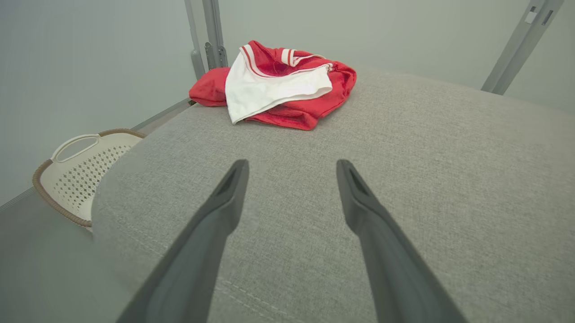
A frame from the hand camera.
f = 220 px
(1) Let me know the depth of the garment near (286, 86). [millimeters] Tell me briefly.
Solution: 273mm from the camera.
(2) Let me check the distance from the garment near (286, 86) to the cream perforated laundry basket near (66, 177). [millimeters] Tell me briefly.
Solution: I'd say 609mm.
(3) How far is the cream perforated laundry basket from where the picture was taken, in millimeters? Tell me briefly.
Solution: The cream perforated laundry basket sits about 512mm away.
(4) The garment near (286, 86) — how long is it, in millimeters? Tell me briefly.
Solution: I'd guess 200mm.
